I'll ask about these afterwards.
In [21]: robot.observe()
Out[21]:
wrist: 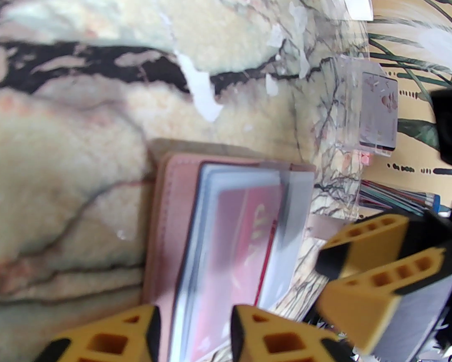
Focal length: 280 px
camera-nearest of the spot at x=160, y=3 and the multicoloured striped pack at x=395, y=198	spot at x=160, y=3
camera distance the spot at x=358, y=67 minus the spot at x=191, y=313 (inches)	6.9
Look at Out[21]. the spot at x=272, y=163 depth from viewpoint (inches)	5.6
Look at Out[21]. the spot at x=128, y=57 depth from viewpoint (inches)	2.7
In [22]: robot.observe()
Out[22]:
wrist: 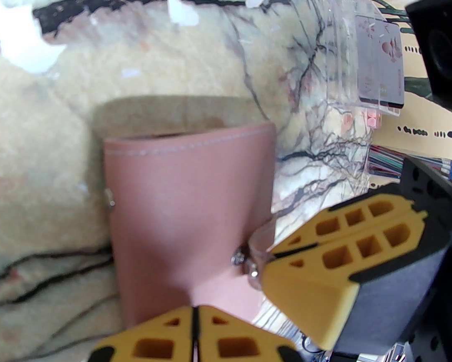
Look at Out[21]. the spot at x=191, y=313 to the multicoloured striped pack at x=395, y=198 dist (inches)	22.2
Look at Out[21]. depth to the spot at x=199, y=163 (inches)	3.6
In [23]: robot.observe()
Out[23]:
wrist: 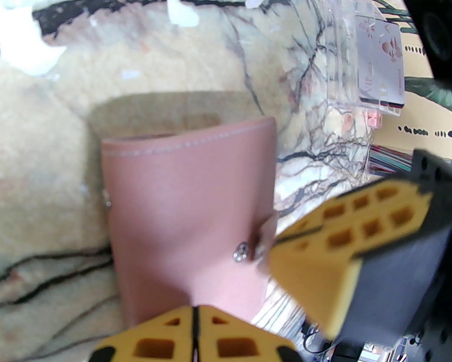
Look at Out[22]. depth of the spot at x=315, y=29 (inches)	7.2
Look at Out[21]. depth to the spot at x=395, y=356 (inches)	3.6
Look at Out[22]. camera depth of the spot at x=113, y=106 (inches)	2.8
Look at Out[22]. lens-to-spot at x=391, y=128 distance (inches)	21.8
